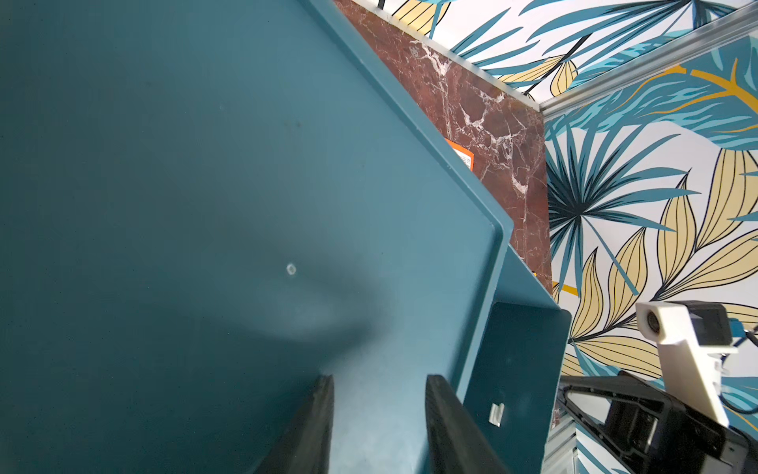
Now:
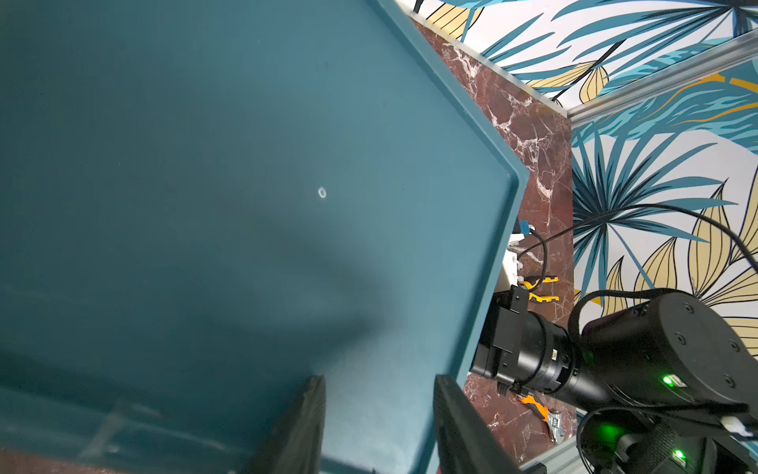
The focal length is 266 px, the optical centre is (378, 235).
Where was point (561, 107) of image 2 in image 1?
[533, 101]
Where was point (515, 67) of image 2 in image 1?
[486, 62]
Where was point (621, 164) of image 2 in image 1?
[593, 157]
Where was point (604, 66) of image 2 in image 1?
[573, 60]
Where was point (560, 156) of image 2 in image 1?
[534, 151]
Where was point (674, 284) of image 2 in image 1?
[645, 273]
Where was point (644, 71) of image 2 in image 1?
[611, 64]
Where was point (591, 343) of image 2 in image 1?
moved
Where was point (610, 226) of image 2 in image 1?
[584, 218]
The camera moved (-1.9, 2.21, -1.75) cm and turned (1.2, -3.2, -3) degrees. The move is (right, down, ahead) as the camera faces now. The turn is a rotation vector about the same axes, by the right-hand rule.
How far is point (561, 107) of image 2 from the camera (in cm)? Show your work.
In image 1: (533, 101)
Lens distortion: small
Without the rotation = (533, 101) rotated by (-1.2, 3.2, 3) degrees = (559, 112)
Shift in y = 112 - 107 = 5 px, too small to triangulate
Depth: about 68.7 cm
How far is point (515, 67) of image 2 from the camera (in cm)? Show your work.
In image 1: (486, 62)
Lens distortion: small, but non-square pixels can throw off triangulation
Depth: about 57.1 cm
